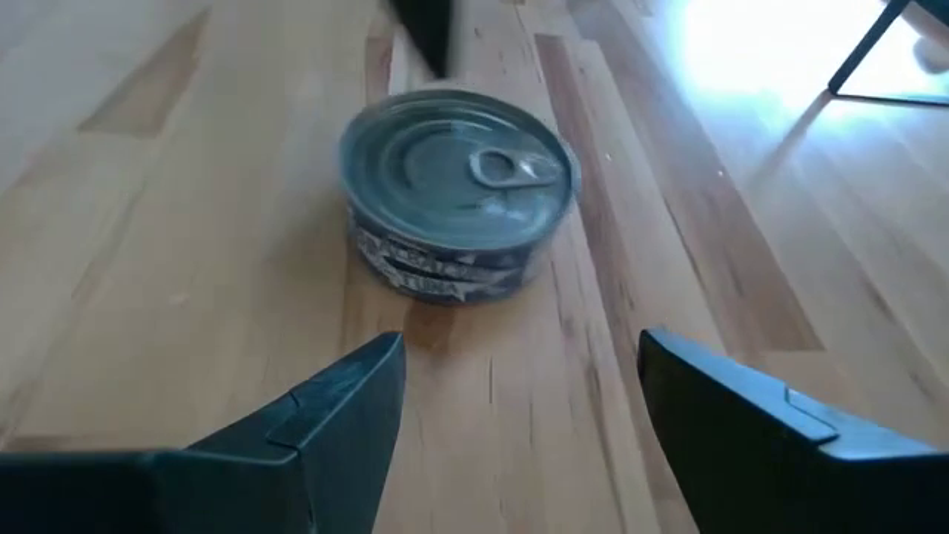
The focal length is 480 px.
(1) Width of the green-label tuna tin seen at 463,172 please. A rough figure will do. Answer in a sentence.
Solution: The span of the green-label tuna tin seen at 463,172 from edge to edge is 8 centimeters.
(2) Tell me the distance from the viewpoint to the green-label tuna tin seen at 463,172. A rough figure will do. Answer in a sentence.
Solution: The distance between the lens and the green-label tuna tin seen at 463,172 is 17 centimeters.
